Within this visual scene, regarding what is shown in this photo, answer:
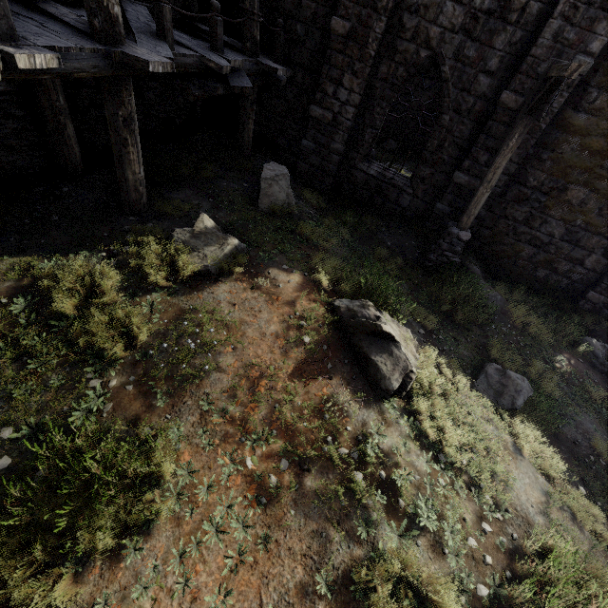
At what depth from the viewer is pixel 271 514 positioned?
3.18 meters

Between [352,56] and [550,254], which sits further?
[550,254]

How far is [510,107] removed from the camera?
7.57 meters

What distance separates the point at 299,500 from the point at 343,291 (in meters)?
3.41

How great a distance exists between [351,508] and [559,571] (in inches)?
97.0

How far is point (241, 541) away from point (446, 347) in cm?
538

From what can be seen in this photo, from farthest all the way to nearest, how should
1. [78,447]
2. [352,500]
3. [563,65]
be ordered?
1. [563,65]
2. [352,500]
3. [78,447]

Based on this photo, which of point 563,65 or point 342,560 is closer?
point 342,560

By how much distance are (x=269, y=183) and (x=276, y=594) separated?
274 inches

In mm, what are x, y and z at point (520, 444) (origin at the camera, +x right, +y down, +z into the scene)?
(3607, 2339, 5074)

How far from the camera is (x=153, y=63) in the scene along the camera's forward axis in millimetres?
4254

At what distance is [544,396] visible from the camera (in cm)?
636

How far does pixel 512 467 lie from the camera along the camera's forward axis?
14.5 ft

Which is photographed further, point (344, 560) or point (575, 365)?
point (575, 365)

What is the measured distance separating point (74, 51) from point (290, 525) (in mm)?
6203

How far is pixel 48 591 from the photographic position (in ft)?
8.11

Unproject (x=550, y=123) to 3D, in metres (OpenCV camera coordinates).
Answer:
(6.28, -4.58, 7.74)

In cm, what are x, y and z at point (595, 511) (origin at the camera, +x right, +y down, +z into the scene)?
(421, 300, 439)

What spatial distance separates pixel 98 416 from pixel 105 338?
1.00 m

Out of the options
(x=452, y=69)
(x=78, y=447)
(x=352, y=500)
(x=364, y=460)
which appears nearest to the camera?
(x=78, y=447)

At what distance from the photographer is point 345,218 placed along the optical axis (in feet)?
29.2

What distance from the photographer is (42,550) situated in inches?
102

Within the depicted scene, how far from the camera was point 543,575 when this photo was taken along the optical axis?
10.6 ft
